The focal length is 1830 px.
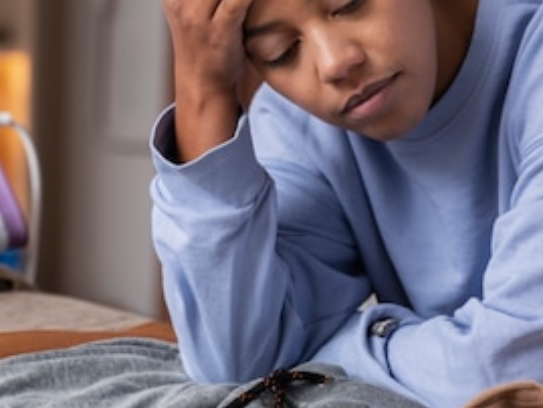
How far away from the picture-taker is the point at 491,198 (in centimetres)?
166

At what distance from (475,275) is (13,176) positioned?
2.75 metres

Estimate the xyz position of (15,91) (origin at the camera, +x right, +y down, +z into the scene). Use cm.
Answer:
(-62, -27, 446)

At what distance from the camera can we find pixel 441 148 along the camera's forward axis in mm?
1644

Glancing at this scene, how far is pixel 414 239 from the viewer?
5.63 feet

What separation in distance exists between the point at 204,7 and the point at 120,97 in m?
2.97

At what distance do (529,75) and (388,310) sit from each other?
25 cm

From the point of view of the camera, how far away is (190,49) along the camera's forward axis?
5.28ft

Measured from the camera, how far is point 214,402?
1.51m

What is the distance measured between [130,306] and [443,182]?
9.42 feet

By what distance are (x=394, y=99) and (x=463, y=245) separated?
20 cm

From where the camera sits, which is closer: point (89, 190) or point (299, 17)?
point (299, 17)

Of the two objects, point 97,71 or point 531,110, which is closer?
point 531,110

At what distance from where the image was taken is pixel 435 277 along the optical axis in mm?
1707

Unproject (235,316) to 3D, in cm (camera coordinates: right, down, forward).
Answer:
(-3, 10, 164)

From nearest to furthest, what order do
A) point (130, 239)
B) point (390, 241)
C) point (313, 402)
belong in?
1. point (313, 402)
2. point (390, 241)
3. point (130, 239)

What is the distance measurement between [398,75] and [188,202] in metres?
0.23

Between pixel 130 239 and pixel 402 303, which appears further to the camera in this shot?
pixel 130 239

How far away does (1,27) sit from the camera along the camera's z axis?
15.1 ft

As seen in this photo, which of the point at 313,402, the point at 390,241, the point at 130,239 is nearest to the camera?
the point at 313,402

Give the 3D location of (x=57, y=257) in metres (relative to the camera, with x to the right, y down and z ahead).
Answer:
(-0.56, 0.14, 4.83)

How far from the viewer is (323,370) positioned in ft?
5.13

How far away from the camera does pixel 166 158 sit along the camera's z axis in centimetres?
166
